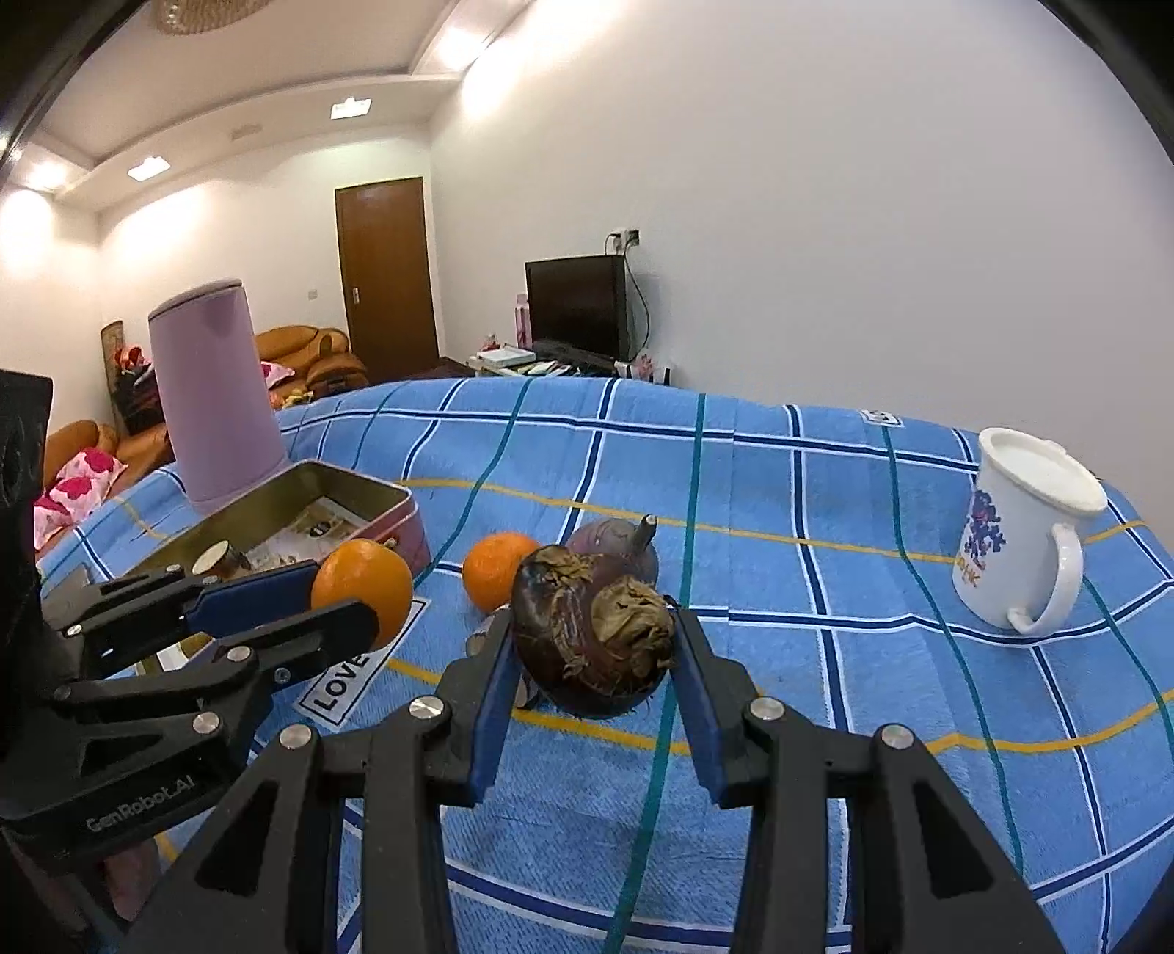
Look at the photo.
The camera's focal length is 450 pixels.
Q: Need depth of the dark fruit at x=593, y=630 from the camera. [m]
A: 0.10 metres.
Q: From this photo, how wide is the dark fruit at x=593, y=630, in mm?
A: 37 millimetres.
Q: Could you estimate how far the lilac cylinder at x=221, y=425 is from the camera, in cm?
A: 33 centimetres.
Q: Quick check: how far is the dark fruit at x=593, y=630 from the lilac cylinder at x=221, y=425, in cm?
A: 45 centimetres.
